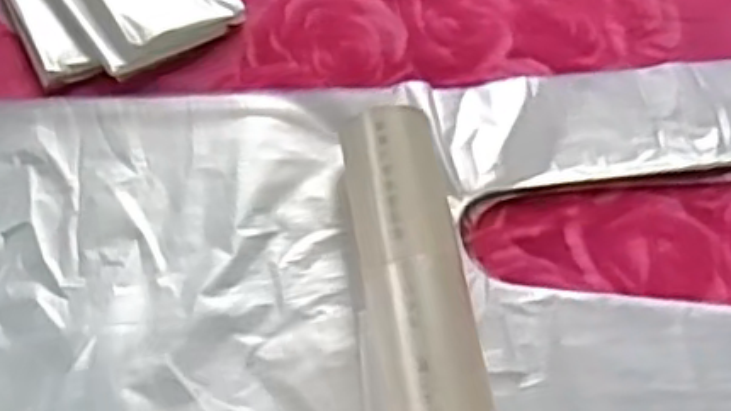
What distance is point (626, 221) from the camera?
17.70 inches

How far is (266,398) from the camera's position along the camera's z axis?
0.381 metres

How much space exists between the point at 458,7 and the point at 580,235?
0.128 m

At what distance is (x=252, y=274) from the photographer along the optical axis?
404 millimetres

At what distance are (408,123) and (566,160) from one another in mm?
84

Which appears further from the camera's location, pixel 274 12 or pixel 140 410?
pixel 274 12

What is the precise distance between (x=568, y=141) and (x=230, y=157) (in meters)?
0.153

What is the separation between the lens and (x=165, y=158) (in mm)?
420

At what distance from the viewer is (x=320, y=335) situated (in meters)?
0.396

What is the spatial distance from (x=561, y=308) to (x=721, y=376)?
0.212 ft

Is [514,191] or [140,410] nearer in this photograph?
[140,410]

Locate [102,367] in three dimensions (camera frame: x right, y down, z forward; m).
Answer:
(-0.102, 0.063, 0.372)

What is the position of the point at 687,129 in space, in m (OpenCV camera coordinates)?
(0.143, -0.035, 0.473)

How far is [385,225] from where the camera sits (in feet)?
1.292

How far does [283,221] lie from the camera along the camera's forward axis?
419mm

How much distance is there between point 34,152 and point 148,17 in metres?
0.082

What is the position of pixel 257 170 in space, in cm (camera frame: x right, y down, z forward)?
(-4.8, -1.5, 42.8)

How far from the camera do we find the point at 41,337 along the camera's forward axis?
0.374m

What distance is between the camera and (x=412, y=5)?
19.18 inches

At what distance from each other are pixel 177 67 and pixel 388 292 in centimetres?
15.0
